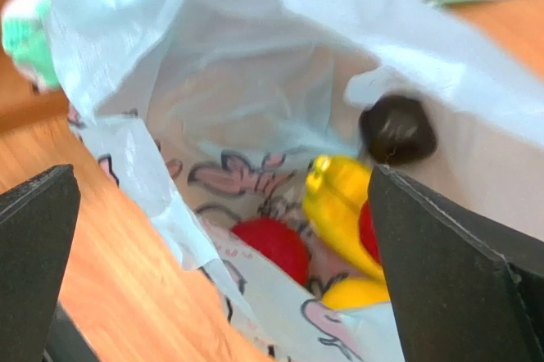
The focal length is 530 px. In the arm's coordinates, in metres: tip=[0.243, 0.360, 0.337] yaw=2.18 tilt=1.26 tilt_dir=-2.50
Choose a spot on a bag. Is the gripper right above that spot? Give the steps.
Bag: at (228, 113)
Where the gripper would land: (264, 277)
Offset right in the picture ~ -0.023 m
Offset up in the picture ~ 0.127 m
Picture right, in the arm's axes = (cos(yaw), sin(yaw)) = (cos(2.18), sin(2.18)) = (-0.572, 0.820)
Picture up, in the arm's axes = (-sin(yaw), cos(yaw)) = (-0.820, -0.572)
Move = offset right * picture right + offset up * picture up = -0.023 * (-0.572, 0.820) + 0.127 * (-0.820, -0.572) = (-0.091, -0.092) m
Target = tip + move = (0.243, 0.360) + (-0.091, -0.092) = (0.152, 0.268) m
Distance to move = sqrt((-0.091)**2 + (-0.092)**2) = 0.129 m
Lined up (within 0.02 m)? 0.129 >= 0.02, so no
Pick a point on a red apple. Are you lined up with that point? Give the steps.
Red apple: at (265, 233)
Where the gripper would land: (264, 277)
Offset right in the picture ~ 0.004 m
Offset up in the picture ~ 0.029 m
Picture right, in the arm's axes = (cos(yaw), sin(yaw)) = (cos(2.18), sin(2.18)) = (-0.572, 0.820)
Picture up, in the arm's axes = (-sin(yaw), cos(yaw)) = (-0.820, -0.572)
Move = offset right * picture right + offset up * picture up = 0.004 * (-0.572, 0.820) + 0.029 * (-0.820, -0.572) = (-0.026, -0.013) m
Target = tip + move = (0.243, 0.360) + (-0.026, -0.013) = (0.217, 0.347) m
Distance to move = sqrt((-0.026)**2 + (-0.013)**2) = 0.029 m
Lined up (within 0.02 m)? 0.029 >= 0.02, so no
